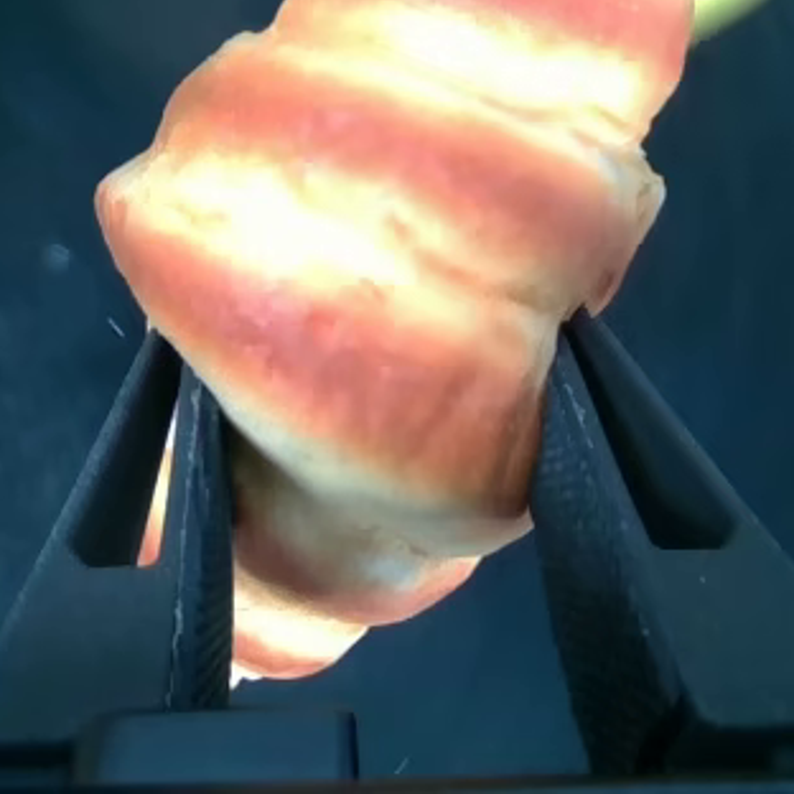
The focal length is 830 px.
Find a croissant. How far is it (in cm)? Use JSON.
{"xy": [405, 283], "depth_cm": 9.0}
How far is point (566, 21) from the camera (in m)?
0.097
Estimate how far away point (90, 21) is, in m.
0.178
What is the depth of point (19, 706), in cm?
6.6
